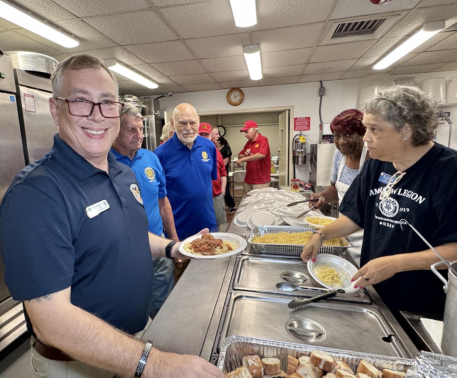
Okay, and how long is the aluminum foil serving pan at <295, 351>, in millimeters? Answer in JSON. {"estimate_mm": 477}
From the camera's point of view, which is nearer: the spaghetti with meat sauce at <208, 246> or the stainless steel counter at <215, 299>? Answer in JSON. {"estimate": "stainless steel counter"}
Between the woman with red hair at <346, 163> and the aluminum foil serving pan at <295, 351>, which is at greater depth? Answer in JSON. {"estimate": "woman with red hair"}
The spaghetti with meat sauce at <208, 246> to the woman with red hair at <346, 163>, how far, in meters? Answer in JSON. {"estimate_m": 1.028}
